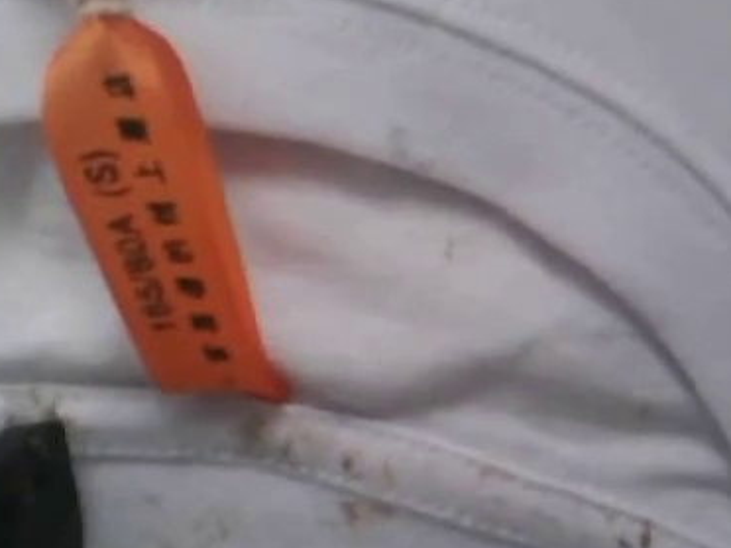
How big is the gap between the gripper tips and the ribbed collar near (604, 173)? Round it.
around 4 centimetres

